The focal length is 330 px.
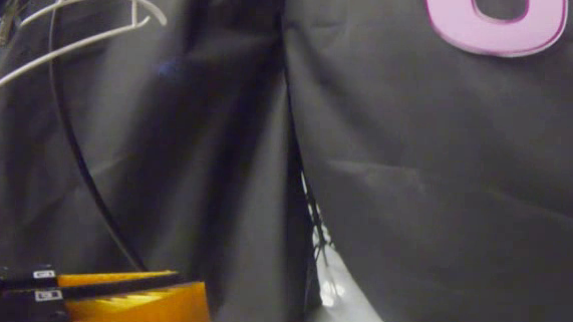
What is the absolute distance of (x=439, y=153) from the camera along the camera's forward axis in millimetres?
558

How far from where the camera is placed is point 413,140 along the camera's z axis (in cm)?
59.6

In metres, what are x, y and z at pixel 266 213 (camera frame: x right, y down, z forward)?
(-0.053, 0.143, 0.796)

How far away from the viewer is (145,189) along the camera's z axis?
28.49 inches

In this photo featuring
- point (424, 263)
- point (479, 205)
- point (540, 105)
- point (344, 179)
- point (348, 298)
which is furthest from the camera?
point (348, 298)

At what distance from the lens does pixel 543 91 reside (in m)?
0.378

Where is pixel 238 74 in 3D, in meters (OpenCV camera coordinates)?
(-0.130, -0.231, 0.747)

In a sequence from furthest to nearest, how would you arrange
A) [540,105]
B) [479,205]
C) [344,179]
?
[344,179] → [479,205] → [540,105]

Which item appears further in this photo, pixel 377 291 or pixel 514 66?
pixel 377 291

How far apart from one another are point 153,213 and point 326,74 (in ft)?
1.811

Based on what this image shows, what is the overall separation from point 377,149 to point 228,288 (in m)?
0.592

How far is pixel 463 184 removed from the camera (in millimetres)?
530

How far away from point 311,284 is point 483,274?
55.0 centimetres

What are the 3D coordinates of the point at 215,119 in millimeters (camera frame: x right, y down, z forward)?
(-172, -109, 736)

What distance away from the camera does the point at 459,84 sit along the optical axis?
1.629 ft

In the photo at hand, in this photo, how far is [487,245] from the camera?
514mm

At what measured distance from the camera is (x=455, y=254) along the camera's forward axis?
0.576 meters

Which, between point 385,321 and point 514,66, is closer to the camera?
point 514,66

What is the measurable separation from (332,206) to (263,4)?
24.59 inches

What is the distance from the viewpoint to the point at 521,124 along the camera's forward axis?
423 mm

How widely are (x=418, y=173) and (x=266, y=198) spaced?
37.9 centimetres

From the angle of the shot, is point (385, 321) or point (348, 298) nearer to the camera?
point (385, 321)

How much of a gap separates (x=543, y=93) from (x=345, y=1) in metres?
0.471
